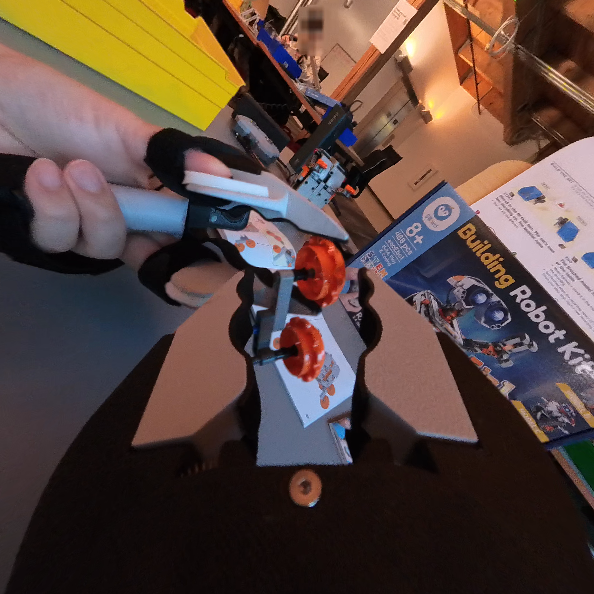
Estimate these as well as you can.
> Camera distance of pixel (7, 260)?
17.1 centimetres
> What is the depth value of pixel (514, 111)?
474.0 centimetres
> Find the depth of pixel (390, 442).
6.7 centimetres
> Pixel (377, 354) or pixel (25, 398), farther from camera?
Pixel (25, 398)
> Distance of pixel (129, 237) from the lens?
16.3 centimetres
